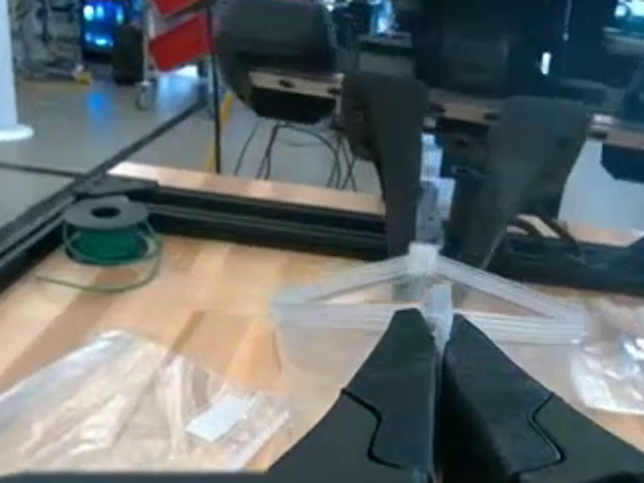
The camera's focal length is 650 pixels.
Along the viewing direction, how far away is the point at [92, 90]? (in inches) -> 170.4 inches
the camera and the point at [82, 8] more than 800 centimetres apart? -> Nope
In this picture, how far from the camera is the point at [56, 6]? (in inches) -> 174.9 inches
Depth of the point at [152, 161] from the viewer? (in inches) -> 123.6 inches
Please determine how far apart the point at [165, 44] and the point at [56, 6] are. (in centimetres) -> 120.7 centimetres
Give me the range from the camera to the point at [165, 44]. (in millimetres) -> 3763 millimetres
